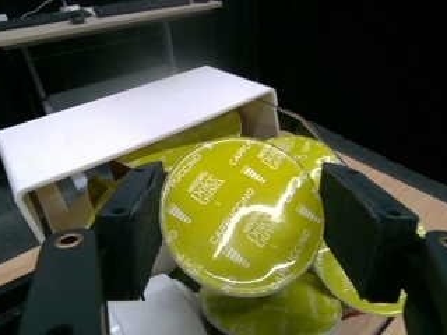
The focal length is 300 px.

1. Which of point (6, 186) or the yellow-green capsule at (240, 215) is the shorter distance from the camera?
yellow-green capsule at (240, 215)
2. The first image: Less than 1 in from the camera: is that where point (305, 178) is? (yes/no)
No.
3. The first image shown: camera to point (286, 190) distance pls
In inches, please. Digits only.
3.4
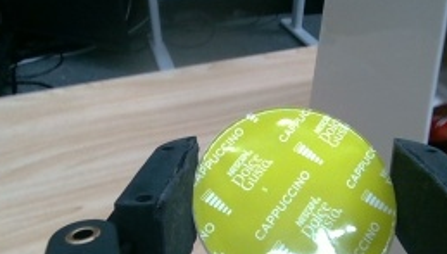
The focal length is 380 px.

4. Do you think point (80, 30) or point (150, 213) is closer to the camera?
point (150, 213)
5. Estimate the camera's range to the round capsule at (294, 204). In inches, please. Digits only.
3.1
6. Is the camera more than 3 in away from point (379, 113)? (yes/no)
Yes.
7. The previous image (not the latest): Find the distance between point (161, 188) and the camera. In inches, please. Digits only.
3.5
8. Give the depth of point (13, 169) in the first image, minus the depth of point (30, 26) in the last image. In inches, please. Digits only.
-60.8
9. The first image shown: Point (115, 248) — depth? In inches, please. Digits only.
2.7
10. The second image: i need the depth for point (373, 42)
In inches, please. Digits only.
7.5
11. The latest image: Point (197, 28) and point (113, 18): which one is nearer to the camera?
point (113, 18)
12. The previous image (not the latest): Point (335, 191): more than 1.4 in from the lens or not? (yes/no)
Yes.
